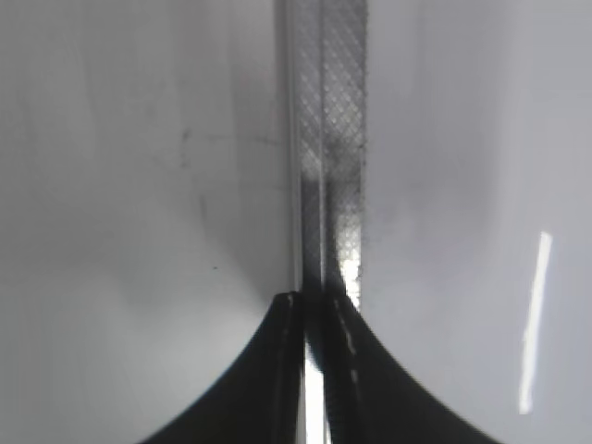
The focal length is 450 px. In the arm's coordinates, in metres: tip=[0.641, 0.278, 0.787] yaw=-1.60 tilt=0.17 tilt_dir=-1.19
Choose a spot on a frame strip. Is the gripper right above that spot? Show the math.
Frame strip: pixel (329, 138)
Spot straight below the gripper: (303, 323)
Error right in the picture ≈ 0.005 m
Error up in the picture ≈ 0.050 m
Picture right, in the arm's axes = (cos(yaw), sin(yaw)) = (cos(-1.60), sin(-1.60)) = (-0.029, -1.000)
Picture up, in the arm's axes = (-sin(yaw), cos(yaw)) = (1.000, -0.029)
Move = error right × picture right + error up × picture up = 0.005 × (-0.029, -1.000) + 0.050 × (1.000, -0.029) = (0.050, -0.006) m
Target = tip + move = (0.641, 0.278) + (0.050, -0.006) = (0.691, 0.272) m
Length of the move = √(0.050² + (-0.006)²) = 0.050 m
Lined up (within 0.02 m)? 0.050 ≥ 0.02, so no
